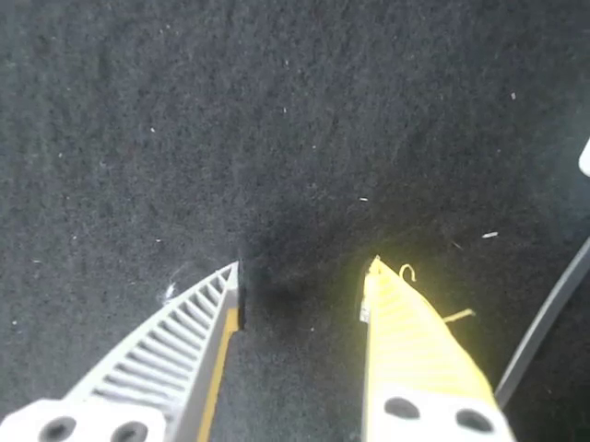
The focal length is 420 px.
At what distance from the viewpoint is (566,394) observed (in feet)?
0.401

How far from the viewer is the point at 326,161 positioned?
0.129m

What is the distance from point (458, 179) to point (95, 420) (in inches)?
4.28

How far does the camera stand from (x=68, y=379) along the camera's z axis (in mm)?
143

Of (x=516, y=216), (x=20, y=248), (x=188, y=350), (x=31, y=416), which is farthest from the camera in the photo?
(x=20, y=248)

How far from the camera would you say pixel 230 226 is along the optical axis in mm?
133

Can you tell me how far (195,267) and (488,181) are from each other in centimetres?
9.3

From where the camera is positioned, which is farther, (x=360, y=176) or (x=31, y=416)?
(x=360, y=176)

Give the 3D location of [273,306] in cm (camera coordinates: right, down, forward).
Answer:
(-0.3, 2.9, 13.3)

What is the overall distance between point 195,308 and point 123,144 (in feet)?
0.212

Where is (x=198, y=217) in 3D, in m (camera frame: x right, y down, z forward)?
(-0.027, 0.001, 0.134)

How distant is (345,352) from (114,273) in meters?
0.079

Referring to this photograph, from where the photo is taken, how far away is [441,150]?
12.5cm

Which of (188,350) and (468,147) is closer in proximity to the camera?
(188,350)

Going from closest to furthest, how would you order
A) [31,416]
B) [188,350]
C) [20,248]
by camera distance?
[31,416] < [188,350] < [20,248]

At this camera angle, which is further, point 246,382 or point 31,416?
point 246,382

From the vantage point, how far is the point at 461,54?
0.404 feet

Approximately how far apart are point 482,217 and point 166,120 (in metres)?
0.102

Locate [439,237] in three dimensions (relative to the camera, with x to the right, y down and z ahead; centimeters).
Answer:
(4.6, 0.7, 12.6)

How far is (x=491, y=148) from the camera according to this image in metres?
0.123

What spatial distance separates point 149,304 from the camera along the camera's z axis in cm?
13.7

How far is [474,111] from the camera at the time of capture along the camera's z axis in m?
0.123
